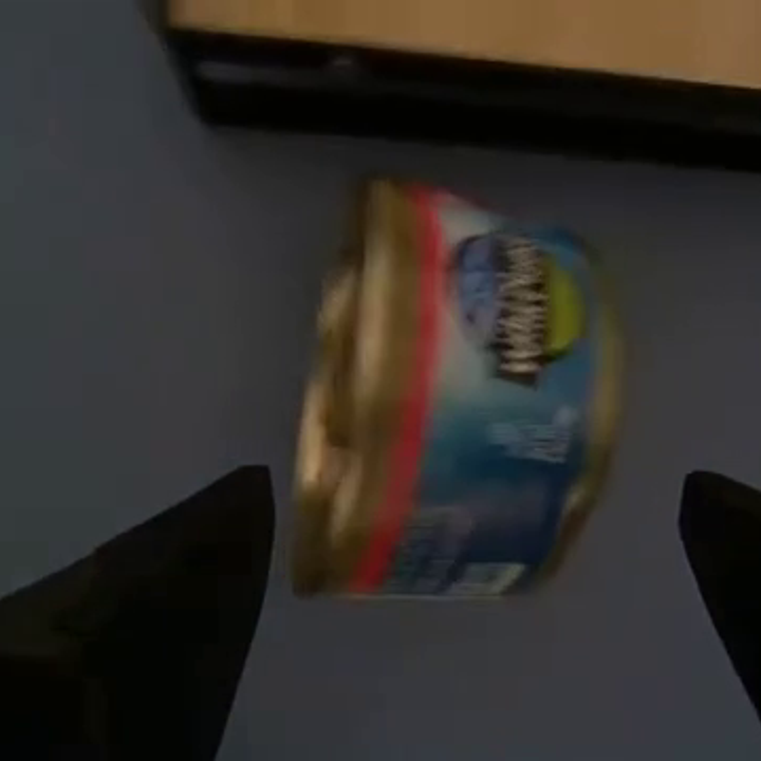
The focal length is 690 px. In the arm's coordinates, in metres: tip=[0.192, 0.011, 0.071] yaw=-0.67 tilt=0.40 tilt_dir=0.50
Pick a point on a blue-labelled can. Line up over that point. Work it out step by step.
Blue-labelled can: at (453, 415)
Spot straight below the gripper: (483, 503)
Error right in the image ≈ -0.005 m
Error up in the image ≈ 0.015 m
Image right, in the arm's axes = (cos(yaw), sin(yaw)) = (cos(-0.67), sin(-0.67)) = (0.784, -0.621)
Image up, in the arm's axes = (-sin(yaw), cos(yaw)) = (0.621, 0.784)
Move = error right × image right + error up × image up = -0.005 × (0.784, -0.621) + 0.015 × (0.621, 0.784) = (0.005, 0.015) m
Target = tip + move = (0.192, 0.011) + (0.005, 0.015) = (0.197, 0.026) m
Distance to move = √(0.005² + 0.015²) = 0.016 m
Lined up already (within 0.02 m)? 0.016 < 0.02, so yes
